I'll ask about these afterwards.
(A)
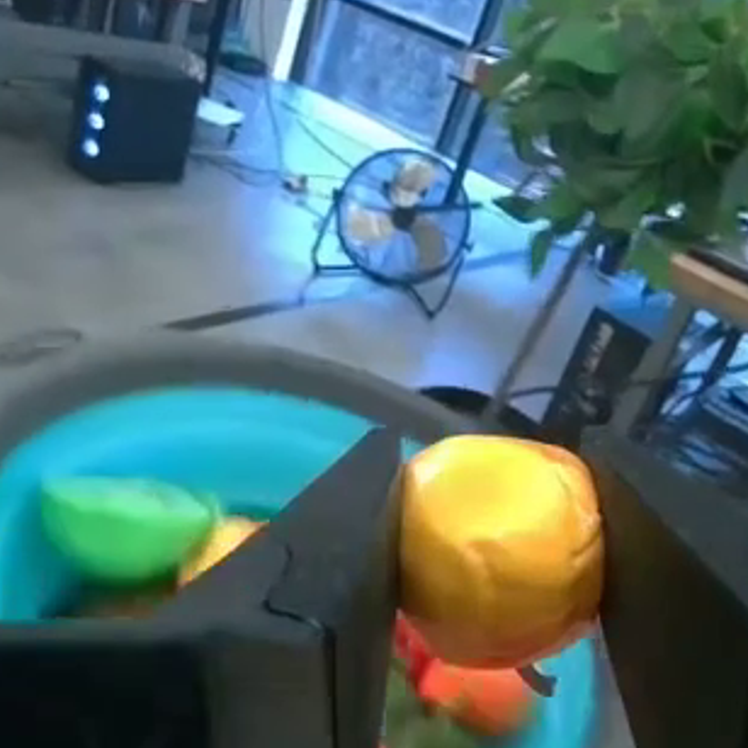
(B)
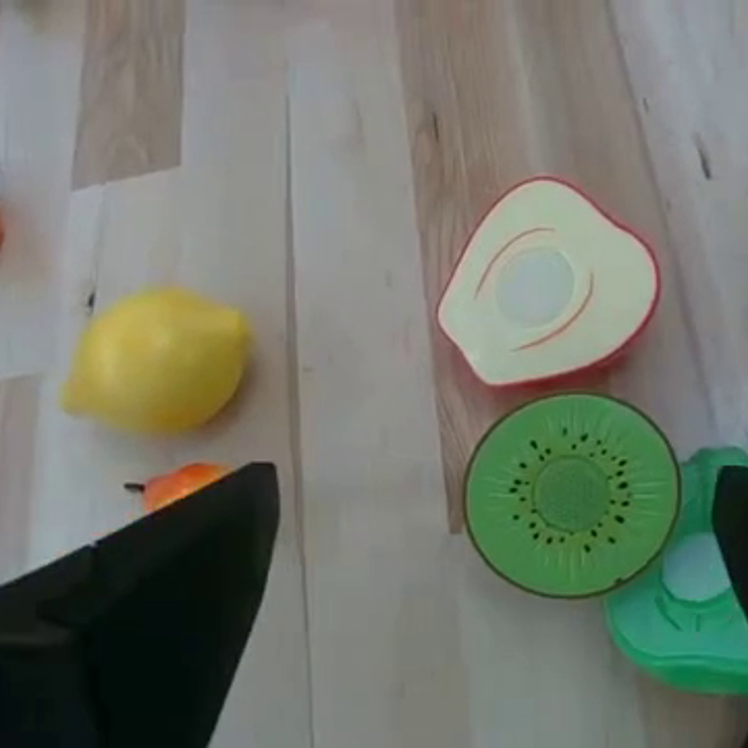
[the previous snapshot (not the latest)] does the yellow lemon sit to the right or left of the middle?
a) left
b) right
b) right
